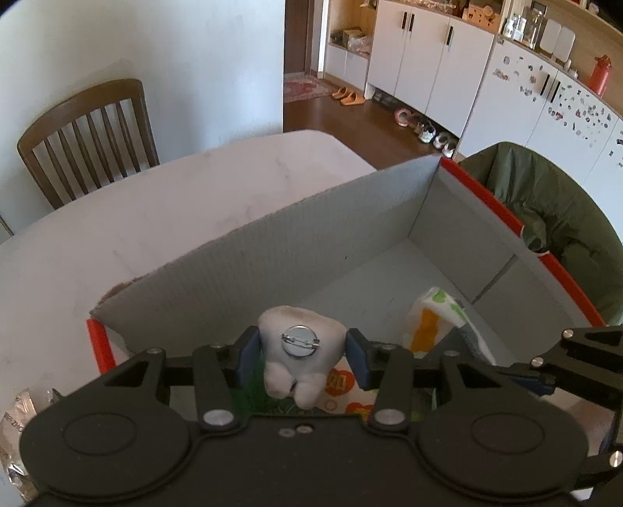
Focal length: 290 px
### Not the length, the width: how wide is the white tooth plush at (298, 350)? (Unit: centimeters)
roughly 3.9 cm

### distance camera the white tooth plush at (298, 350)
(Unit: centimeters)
roughly 14.0 cm

